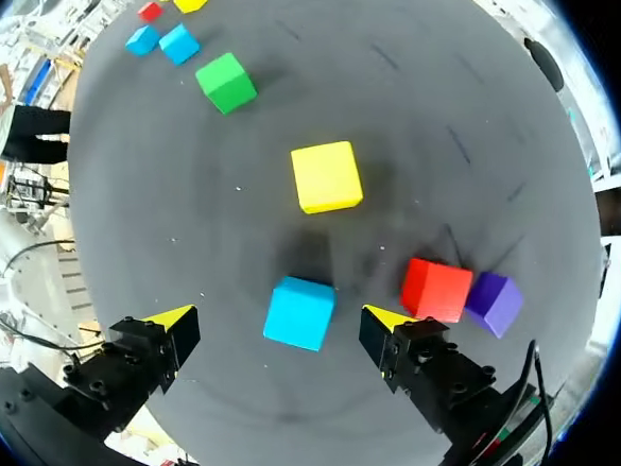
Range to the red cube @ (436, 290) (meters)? Around 0.100 m
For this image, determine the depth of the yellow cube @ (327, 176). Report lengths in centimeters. Around 10.5 cm
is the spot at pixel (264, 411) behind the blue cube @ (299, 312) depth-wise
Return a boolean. True
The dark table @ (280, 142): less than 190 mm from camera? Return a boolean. True
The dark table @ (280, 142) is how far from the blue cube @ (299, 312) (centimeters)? Around 10.5 cm
